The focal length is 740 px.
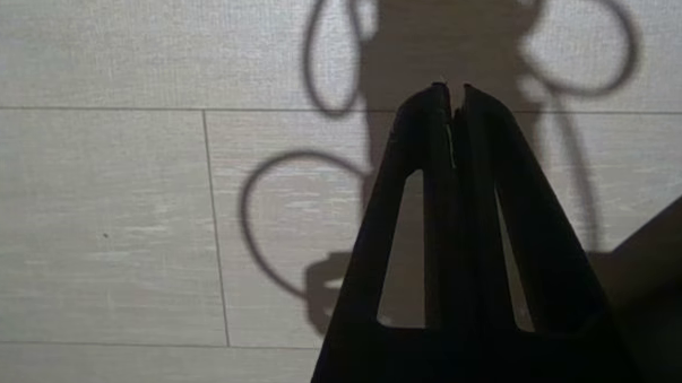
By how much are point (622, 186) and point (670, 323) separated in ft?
0.31

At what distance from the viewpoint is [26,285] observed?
0.56 metres

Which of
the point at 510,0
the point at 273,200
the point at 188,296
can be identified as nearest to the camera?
the point at 510,0

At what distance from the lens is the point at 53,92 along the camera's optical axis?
1.619ft

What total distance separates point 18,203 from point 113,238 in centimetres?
6.9

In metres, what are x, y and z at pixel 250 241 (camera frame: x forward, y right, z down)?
(0.529, -0.063, 0.034)

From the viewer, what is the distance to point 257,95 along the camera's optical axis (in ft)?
1.58

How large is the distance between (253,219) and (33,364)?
224 millimetres

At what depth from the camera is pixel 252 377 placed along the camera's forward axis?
0.58 metres

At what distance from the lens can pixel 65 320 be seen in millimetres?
575

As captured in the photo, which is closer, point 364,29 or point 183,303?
point 364,29

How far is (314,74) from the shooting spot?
47.2 cm

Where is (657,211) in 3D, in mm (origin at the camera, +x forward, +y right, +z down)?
(495, 217, 14)

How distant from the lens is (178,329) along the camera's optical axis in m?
0.57

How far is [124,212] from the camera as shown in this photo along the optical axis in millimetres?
529

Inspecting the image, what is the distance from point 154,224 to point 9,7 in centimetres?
17.0

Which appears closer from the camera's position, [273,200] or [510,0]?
[510,0]

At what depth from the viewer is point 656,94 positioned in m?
0.46

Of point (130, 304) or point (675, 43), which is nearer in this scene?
point (675, 43)

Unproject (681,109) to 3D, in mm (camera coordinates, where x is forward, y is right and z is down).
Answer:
(462, 220, -53)

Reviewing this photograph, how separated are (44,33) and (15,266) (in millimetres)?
181

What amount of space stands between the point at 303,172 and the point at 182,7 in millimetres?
132

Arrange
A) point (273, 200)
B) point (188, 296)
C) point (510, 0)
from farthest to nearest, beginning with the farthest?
point (188, 296), point (273, 200), point (510, 0)
